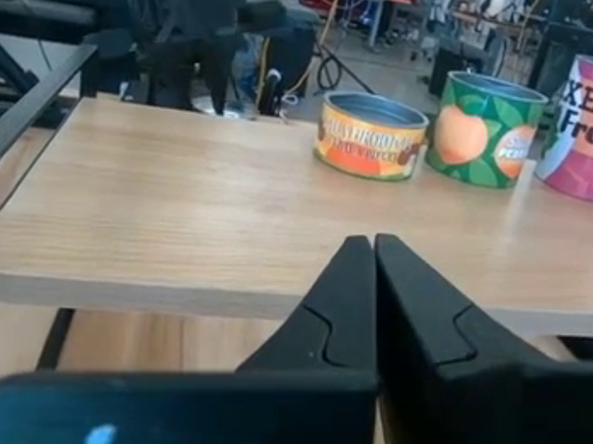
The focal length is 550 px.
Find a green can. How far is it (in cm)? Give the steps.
Location: (491, 111)
Endpoints: (438, 115), (529, 146)
Span in the image = sqrt((529 - 438)^2 + (146 - 115)^2) = 96 px
Physical span: about 6.2 cm
Distance = focal length * physical span / span in the image = 550 * 6.2 / 96 = 35.5 cm
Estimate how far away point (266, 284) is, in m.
0.212
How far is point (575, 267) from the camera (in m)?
0.276
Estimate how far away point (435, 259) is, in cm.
25.7
